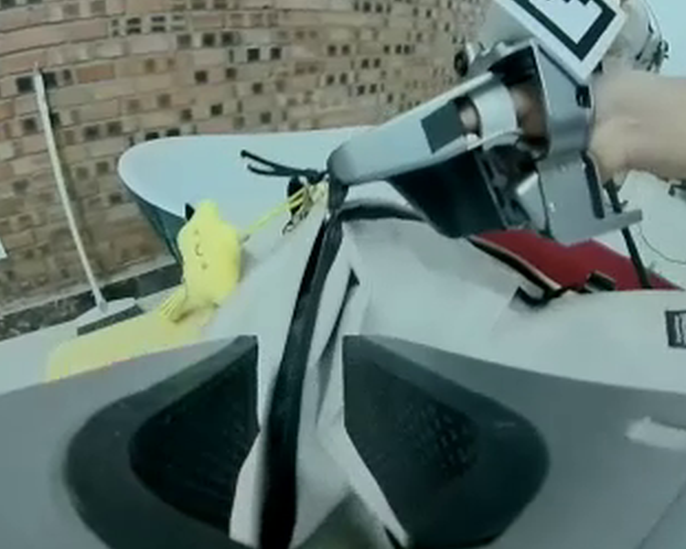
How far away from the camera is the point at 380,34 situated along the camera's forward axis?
1.20 metres

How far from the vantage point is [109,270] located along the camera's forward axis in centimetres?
108.1

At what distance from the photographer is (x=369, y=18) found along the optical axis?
111.9cm

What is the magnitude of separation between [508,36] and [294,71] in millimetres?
1137

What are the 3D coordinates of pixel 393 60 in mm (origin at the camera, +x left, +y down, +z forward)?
(-266, -974, 1338)

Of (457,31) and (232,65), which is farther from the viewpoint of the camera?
(457,31)

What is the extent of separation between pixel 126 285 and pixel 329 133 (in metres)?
1.03

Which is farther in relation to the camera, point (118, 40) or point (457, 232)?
point (118, 40)

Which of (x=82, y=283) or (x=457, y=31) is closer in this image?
(x=82, y=283)

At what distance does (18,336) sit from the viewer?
38.17 inches

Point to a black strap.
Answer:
[298,327]

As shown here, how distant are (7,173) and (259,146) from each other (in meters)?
0.84

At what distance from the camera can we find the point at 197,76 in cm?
85.8

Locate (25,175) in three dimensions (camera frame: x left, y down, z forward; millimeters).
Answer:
(940, -233, 701)

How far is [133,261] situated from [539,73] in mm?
1327

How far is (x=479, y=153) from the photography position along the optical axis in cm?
19.1

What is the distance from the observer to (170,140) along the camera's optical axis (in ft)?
2.90

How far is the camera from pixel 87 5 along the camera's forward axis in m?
0.53
